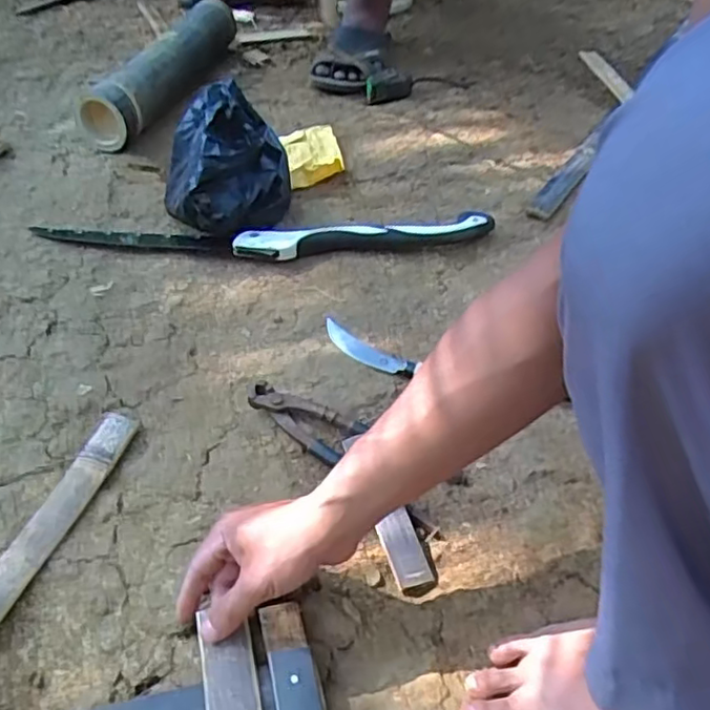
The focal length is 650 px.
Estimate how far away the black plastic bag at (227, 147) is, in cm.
82.3
